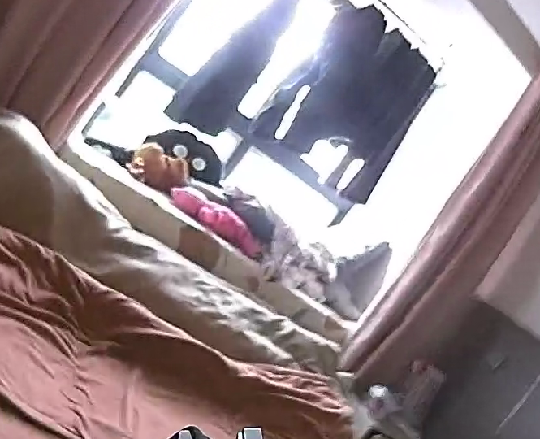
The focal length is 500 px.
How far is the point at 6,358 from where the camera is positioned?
731 millimetres

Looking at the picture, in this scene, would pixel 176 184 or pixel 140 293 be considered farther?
pixel 176 184

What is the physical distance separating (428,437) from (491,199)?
1.11 metres

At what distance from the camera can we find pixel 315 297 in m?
2.34

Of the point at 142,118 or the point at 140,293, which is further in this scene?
the point at 142,118

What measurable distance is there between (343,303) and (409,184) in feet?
2.44

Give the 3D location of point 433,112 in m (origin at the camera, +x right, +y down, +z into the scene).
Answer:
(0.887, -0.601, 2.584)

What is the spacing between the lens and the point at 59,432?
0.65 m

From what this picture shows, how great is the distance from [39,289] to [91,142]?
4.207ft

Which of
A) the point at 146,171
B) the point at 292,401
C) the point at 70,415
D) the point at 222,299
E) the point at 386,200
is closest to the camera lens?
the point at 70,415

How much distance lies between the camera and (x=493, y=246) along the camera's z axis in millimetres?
2246

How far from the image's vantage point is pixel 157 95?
94.28 inches

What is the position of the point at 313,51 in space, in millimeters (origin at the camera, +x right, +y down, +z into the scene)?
(226, -827, 2353)

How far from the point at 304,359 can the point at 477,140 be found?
61.17 inches

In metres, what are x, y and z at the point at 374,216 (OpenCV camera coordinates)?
(0.567, -0.025, 2.671)

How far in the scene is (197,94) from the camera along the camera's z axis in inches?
85.88

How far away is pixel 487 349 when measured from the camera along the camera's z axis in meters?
2.09

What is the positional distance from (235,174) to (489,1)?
61.02 inches

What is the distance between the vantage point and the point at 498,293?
87.88 inches

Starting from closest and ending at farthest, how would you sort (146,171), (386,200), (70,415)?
(70,415) → (146,171) → (386,200)

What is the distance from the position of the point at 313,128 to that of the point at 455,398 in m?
1.42

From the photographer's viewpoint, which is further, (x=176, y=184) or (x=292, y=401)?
(x=176, y=184)

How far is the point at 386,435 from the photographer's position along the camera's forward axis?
185.4 centimetres
